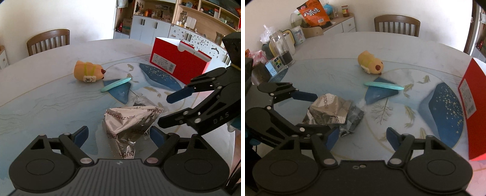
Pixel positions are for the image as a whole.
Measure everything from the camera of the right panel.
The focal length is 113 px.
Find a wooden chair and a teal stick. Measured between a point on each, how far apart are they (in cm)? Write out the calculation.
Wooden chair: pixel (397, 18), depth ≈ 81.8 cm
Teal stick: pixel (383, 86), depth ≈ 25.6 cm
Difference across the image ≈ 81.4 cm
Depth difference = 81.8 − 25.6 = 56.2 cm
Straight-line distance = √(difference across the image² + depth difference²) = √(81.4² + 56.2²) = 98.9 cm
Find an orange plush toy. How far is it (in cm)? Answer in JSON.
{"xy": [370, 64], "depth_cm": 26.4}
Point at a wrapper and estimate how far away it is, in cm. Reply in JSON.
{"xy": [329, 108], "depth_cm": 17.9}
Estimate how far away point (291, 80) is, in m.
0.34
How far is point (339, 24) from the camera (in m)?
0.78
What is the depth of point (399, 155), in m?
0.06
